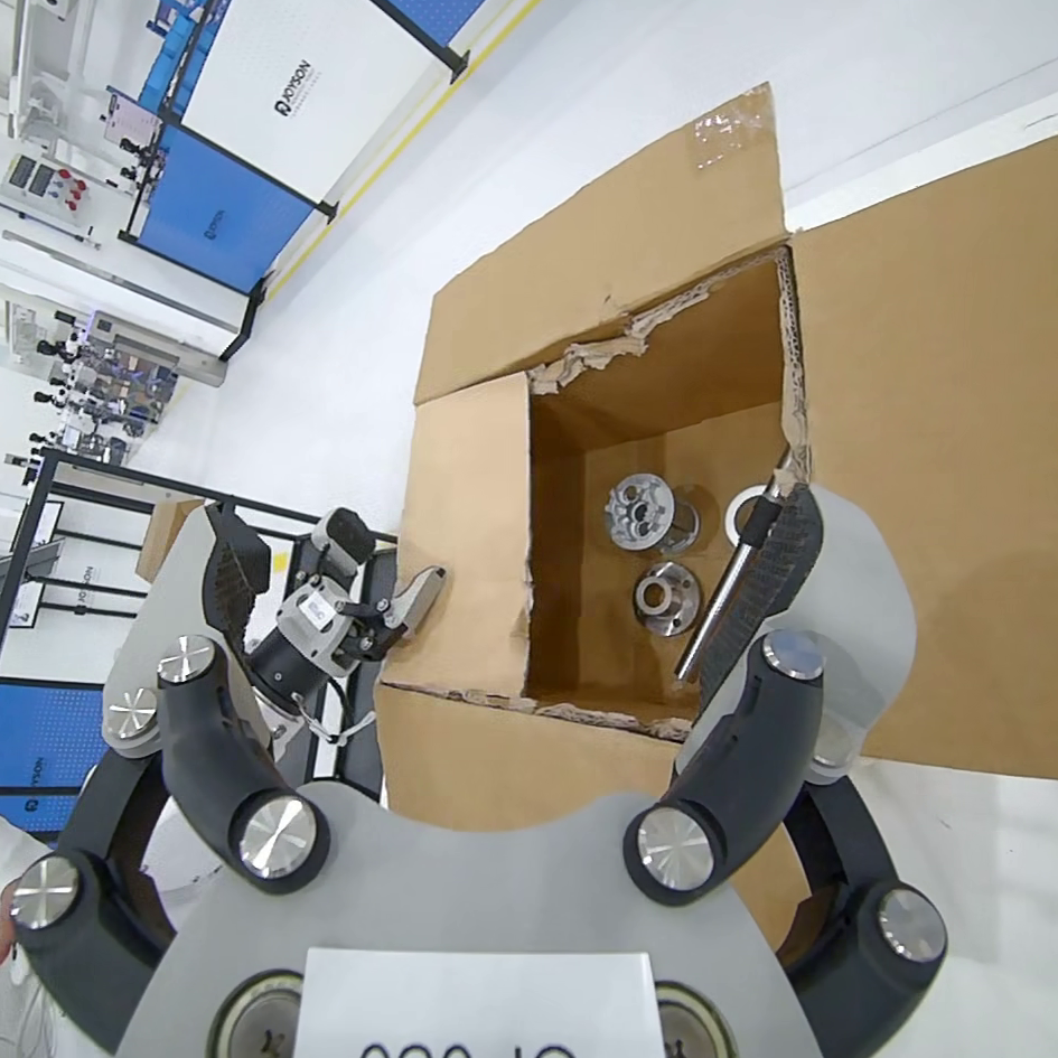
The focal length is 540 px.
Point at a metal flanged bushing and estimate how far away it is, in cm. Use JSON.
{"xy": [665, 596], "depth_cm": 40.6}
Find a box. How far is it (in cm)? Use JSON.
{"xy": [974, 357], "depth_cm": 18.2}
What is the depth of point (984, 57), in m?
0.867
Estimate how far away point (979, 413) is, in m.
0.178
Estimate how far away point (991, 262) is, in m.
0.184
